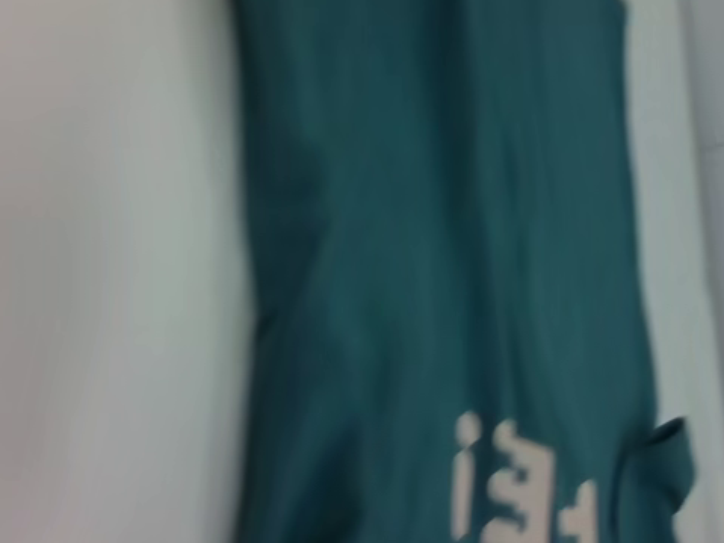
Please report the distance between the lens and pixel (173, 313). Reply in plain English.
It's about 23.8 cm away.

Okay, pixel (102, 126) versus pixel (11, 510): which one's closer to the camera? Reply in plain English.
Pixel (11, 510) is nearer.

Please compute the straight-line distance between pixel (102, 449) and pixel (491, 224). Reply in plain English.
Around 23.1 cm.

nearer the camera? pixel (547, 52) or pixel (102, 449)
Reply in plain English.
Should be pixel (102, 449).

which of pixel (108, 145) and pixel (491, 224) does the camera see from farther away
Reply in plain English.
Pixel (491, 224) is further.

